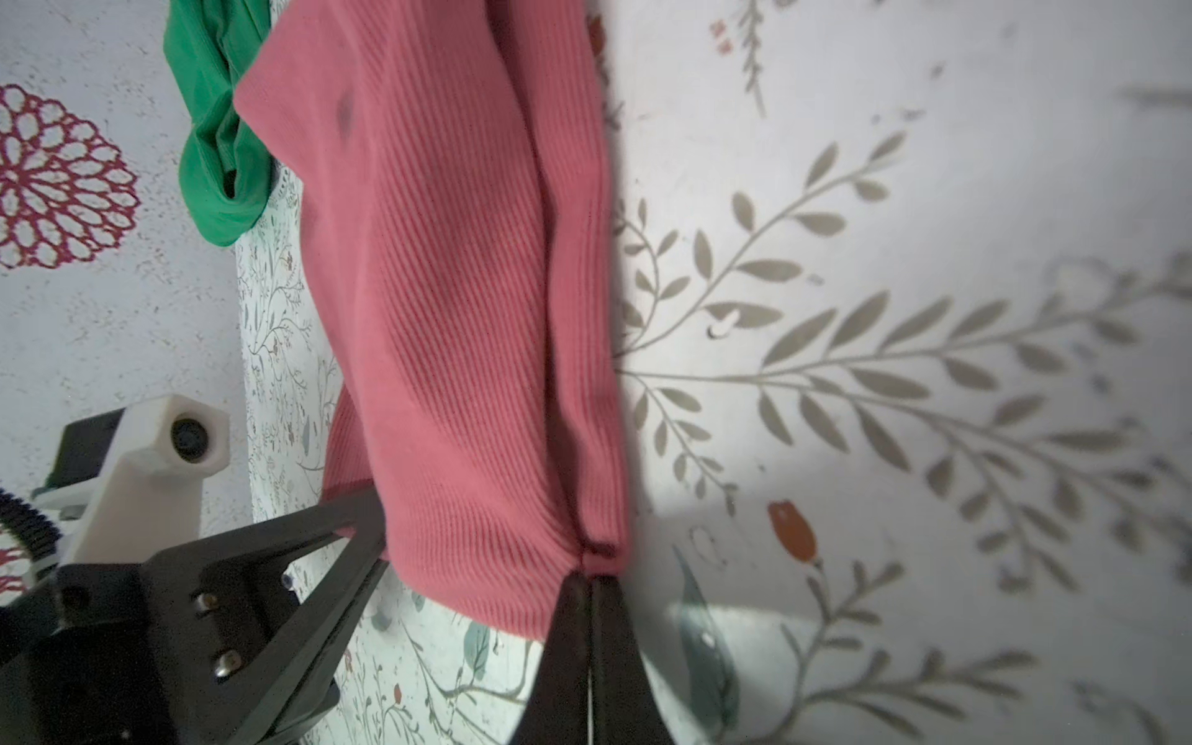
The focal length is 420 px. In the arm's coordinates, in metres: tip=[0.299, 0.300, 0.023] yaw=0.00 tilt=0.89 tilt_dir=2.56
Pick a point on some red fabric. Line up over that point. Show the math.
Red fabric: at (424, 107)
Going straight down, the gripper lands at: (608, 588)
Gap right in the image ≈ -0.022 m
Gap up in the image ≈ 0.101 m
Image right, in the arm's axes = (cos(yaw), sin(yaw)) = (cos(0.00), sin(0.00)) = (1.000, 0.000)
Image up, in the arm's axes = (-sin(yaw), cos(yaw)) = (0.000, 1.000)
Move = gap right × image right + gap up × image up = -0.022 × (1.000, 0.000) + 0.101 × (0.000, 1.000) = (-0.022, 0.101) m
Goal = tip + move = (0.299, 0.300) + (-0.022, 0.101) = (0.277, 0.401) m
Distance to move = √((-0.022)² + 0.101²) = 0.103 m
Already lined up (within 0.02 m)? 0.103 ≥ 0.02, so no
